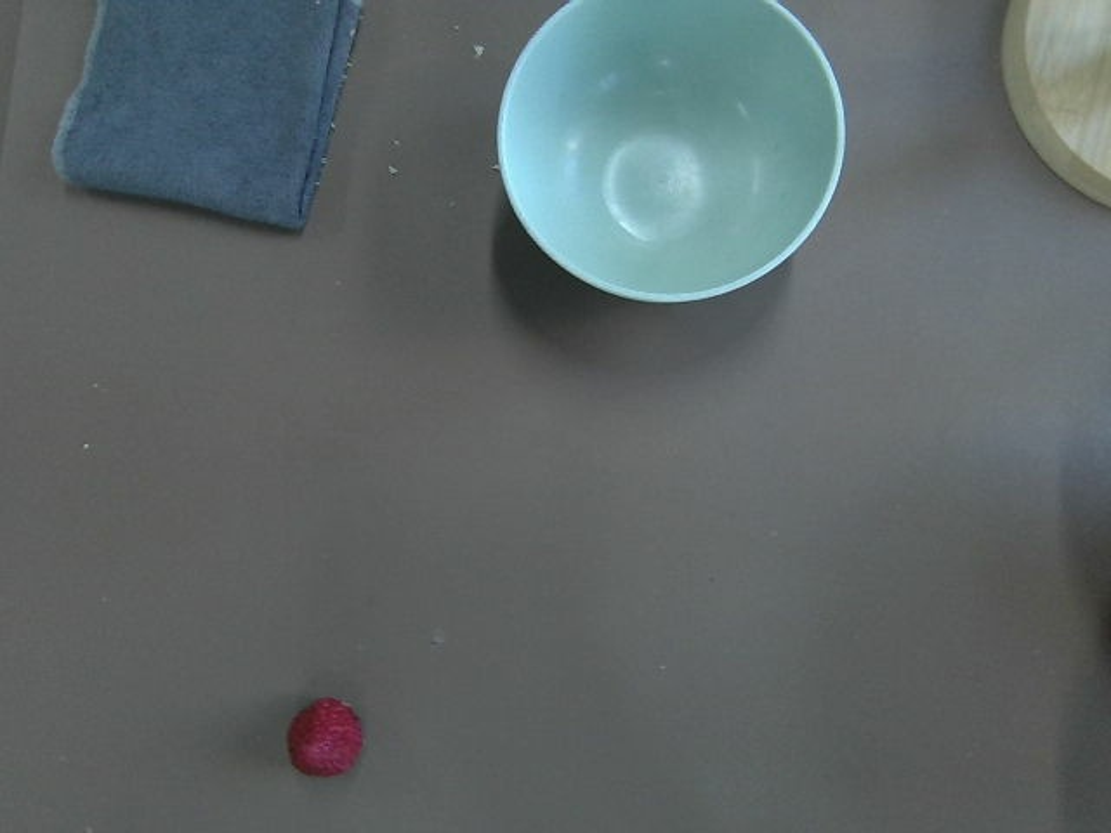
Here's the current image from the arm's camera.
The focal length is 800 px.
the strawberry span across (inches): 1.2
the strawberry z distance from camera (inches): 13.1
